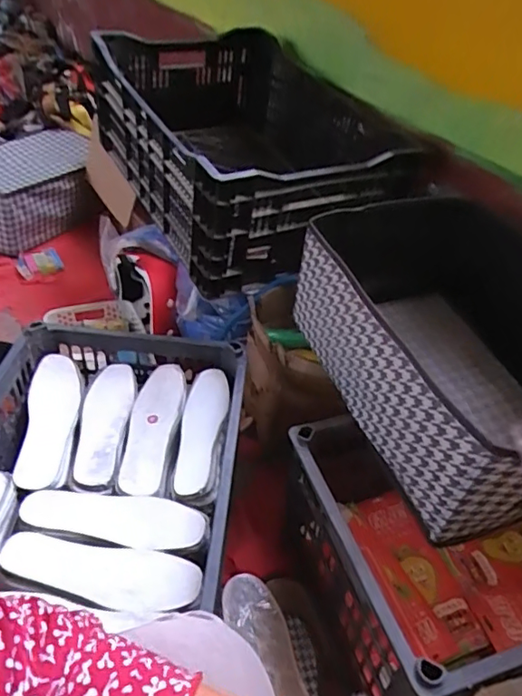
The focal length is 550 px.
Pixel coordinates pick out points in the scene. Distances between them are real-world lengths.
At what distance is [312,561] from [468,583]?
8.80 inches

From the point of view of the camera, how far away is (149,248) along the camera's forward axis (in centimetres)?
119.6

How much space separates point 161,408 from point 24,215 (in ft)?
3.228

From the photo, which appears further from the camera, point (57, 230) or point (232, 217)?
point (57, 230)

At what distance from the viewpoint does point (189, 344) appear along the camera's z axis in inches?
33.51

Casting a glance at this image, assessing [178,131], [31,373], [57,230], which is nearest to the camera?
[31,373]

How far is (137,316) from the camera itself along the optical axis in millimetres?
1248

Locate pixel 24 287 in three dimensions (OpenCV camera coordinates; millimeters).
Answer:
(-615, -156, 1423)

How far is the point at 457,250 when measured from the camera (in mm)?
893

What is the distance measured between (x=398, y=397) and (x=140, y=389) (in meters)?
0.439

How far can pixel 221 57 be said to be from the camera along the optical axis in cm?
115.5

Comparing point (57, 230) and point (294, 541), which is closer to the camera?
point (294, 541)

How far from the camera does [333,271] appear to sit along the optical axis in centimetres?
70.9

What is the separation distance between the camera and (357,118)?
1006mm

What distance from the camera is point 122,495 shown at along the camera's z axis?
0.706 m

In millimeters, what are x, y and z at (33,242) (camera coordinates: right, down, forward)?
(-665, -309, 1605)

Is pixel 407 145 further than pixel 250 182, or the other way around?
pixel 407 145

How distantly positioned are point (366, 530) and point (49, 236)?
1.299 metres

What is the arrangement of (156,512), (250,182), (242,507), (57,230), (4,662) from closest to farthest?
(4,662), (156,512), (250,182), (242,507), (57,230)

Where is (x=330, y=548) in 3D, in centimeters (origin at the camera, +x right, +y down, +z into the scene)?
(9.0, 26.1, 71.4)

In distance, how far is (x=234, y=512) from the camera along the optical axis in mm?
966

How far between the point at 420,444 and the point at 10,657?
0.453 m

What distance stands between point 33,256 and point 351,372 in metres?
1.117
